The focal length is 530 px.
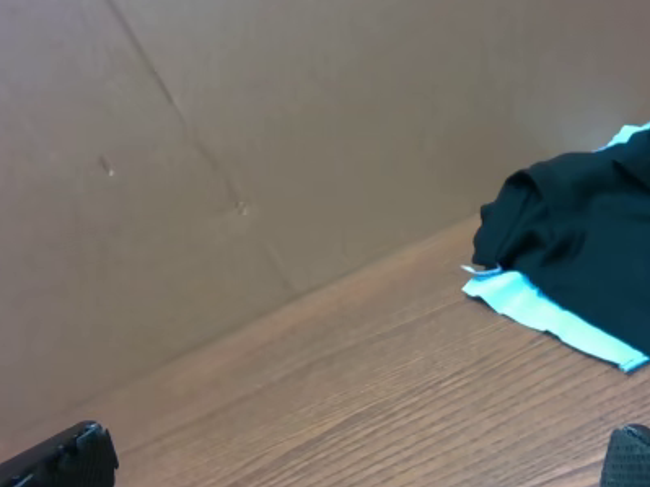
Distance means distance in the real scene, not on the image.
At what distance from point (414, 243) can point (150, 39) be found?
0.356 metres

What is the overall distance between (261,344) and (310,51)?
0.321 m

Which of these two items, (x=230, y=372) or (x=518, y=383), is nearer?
(x=518, y=383)

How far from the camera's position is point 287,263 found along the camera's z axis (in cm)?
63.3

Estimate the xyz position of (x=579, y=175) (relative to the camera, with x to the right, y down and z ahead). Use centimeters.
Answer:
(21.3, -5.7, 42.9)

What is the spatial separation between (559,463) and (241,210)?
1.399 feet

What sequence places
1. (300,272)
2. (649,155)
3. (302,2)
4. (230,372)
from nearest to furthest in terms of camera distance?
(649,155), (302,2), (230,372), (300,272)

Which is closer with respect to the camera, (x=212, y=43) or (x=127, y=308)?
(x=212, y=43)

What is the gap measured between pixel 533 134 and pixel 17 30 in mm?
542

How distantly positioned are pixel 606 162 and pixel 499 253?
0.115m

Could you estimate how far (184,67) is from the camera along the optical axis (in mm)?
552

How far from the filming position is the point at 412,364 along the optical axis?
43.0 cm

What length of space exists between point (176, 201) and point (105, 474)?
531 mm

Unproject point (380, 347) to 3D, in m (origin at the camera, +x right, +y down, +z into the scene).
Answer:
(0.051, 0.094, 0.474)

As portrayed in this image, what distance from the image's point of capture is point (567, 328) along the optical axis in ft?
1.204

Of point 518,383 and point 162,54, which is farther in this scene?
point 162,54

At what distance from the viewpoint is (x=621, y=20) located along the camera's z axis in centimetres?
53.9

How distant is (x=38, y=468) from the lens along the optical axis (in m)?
0.076

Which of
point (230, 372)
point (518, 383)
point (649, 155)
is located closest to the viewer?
point (518, 383)

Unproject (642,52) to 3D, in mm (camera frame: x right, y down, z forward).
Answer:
(344, -206, 552)

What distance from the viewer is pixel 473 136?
0.582 metres

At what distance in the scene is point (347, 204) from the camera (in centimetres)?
60.8

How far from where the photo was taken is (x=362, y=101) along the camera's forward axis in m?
0.567
